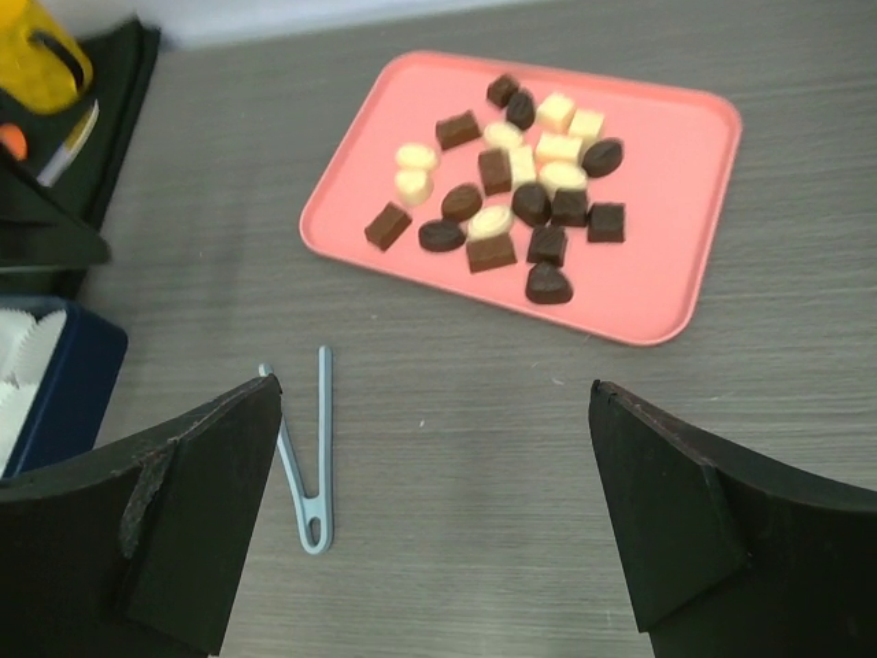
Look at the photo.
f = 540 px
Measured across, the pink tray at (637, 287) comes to 307mm.
